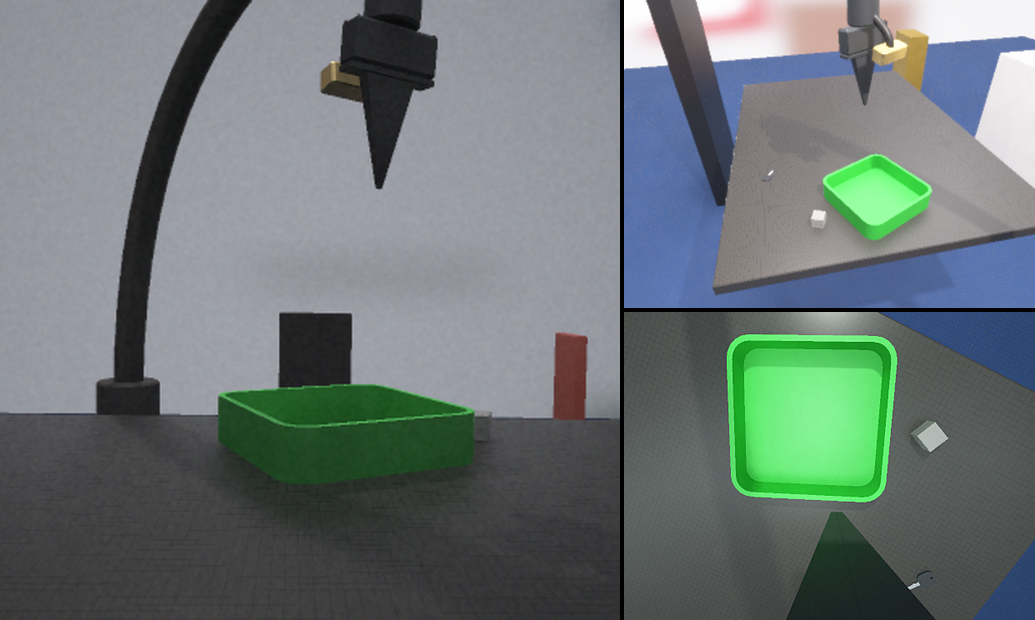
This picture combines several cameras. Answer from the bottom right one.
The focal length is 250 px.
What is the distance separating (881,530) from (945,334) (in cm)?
105.1

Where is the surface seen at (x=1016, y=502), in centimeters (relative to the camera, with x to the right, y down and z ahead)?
(26.8, 5.2, 38.8)

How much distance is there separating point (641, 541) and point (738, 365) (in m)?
0.332

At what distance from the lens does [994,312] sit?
3.528ft

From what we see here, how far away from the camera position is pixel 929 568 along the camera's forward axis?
413 mm

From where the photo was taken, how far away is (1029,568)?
1379 millimetres

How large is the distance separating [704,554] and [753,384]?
0.286 meters

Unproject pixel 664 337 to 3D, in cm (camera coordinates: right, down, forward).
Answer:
(-22.8, -17.9, 32.0)

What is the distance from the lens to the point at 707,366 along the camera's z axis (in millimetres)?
331

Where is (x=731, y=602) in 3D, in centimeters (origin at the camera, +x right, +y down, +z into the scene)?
(-16.9, 23.4, 42.7)

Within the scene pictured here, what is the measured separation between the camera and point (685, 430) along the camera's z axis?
0.353 metres

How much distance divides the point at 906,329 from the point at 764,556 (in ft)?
1.291

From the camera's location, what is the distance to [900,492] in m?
0.382

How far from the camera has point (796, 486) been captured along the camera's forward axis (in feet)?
1.181

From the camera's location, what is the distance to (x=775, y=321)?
0.319m

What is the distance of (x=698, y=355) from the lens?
32.7 cm
